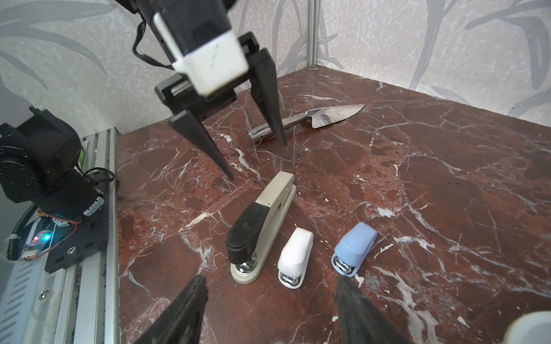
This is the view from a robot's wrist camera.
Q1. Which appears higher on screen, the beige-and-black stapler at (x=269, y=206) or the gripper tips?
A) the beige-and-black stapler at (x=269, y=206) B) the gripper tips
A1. A) the beige-and-black stapler at (x=269, y=206)

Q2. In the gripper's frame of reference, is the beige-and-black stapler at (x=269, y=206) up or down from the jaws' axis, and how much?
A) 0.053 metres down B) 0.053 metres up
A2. A) 0.053 metres down

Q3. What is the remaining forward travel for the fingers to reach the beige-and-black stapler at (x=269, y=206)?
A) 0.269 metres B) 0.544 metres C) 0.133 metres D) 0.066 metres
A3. C) 0.133 metres

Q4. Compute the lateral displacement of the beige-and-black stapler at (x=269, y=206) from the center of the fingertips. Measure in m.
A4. 0.003 metres right

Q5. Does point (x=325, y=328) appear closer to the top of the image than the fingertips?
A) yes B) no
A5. B) no

